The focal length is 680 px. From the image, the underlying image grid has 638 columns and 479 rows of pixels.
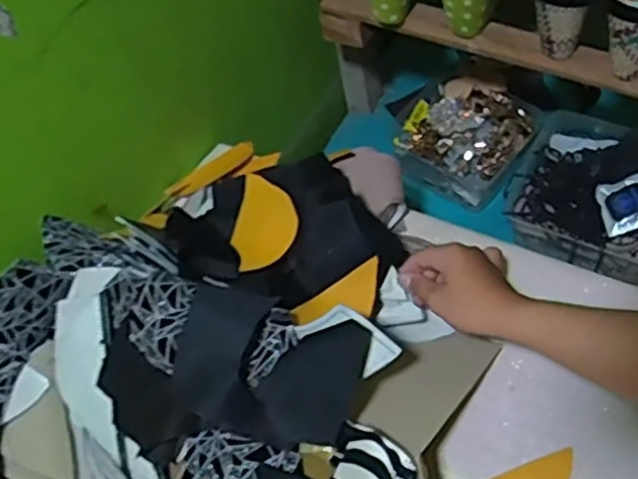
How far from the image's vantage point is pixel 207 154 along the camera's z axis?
812mm

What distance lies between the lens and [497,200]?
853 millimetres

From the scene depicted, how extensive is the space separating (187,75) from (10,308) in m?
0.288

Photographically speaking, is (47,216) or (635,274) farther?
(635,274)

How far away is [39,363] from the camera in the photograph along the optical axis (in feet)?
1.978

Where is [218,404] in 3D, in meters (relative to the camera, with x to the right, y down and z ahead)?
(-0.067, 0.115, 0.496)

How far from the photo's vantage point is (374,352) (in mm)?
511

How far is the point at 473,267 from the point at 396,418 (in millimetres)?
158

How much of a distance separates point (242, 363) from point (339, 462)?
10.0 centimetres

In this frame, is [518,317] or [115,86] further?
[115,86]

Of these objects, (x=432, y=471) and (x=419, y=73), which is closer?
(x=432, y=471)

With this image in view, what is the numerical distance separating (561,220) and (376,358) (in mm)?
381

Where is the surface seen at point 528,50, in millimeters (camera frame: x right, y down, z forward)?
(215, -194, 680)

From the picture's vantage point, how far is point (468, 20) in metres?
0.670

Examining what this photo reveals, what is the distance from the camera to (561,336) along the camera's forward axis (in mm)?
480

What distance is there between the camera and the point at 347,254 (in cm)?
59.6

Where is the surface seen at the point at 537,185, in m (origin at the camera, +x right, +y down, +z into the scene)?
(0.267, -0.067, 0.807)

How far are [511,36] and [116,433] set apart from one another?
20.29 inches

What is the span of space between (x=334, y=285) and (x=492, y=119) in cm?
39.0

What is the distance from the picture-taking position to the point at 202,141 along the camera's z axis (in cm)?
80.7

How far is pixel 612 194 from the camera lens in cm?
77.0

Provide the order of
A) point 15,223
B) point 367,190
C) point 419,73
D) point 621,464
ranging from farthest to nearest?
point 419,73, point 367,190, point 15,223, point 621,464

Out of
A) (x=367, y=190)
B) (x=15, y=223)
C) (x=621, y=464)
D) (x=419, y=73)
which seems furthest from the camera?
(x=419, y=73)
